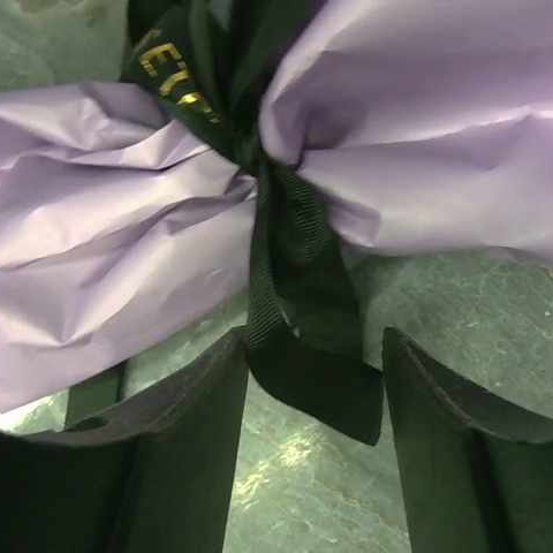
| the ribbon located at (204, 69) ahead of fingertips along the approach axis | 0.035m. |
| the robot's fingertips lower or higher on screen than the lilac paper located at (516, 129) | Lower. |
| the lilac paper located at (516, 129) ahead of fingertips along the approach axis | 0.028m. |
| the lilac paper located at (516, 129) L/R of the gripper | Right. |
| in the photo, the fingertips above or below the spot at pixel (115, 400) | Above. |
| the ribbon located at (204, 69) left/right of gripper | Left. |
